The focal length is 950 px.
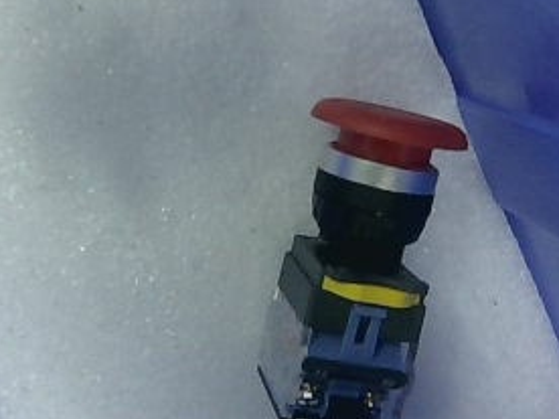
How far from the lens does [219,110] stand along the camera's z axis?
256mm

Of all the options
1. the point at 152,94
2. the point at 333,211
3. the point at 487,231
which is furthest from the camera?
the point at 487,231

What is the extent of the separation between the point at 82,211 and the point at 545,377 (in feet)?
0.474

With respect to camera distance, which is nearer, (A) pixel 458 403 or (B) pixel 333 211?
(B) pixel 333 211

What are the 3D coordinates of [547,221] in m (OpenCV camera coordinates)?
(0.065, 0.003, 0.236)

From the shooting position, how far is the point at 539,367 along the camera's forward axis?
0.940ft

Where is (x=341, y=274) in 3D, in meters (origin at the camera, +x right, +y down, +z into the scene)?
(0.015, 0.015, 0.228)

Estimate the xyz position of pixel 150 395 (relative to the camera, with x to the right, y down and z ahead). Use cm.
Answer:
(-3.7, 5.4, 27.5)

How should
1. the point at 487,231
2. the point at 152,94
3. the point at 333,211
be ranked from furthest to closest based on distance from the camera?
the point at 487,231 > the point at 152,94 > the point at 333,211

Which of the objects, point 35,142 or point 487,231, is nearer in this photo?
point 35,142

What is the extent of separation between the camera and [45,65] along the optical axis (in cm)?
24.7

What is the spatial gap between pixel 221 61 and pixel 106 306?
76 mm

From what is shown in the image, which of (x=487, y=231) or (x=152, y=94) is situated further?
(x=487, y=231)

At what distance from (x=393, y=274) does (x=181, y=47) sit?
0.267 ft

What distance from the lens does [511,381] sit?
28.7 cm

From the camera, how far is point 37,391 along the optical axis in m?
0.270

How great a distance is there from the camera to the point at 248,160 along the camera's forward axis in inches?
10.26

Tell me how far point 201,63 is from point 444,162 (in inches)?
2.90

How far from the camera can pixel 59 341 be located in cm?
26.7

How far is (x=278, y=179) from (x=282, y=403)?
62mm

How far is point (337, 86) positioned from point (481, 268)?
0.068m

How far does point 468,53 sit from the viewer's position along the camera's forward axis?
0.772 ft

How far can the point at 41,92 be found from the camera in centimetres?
24.9
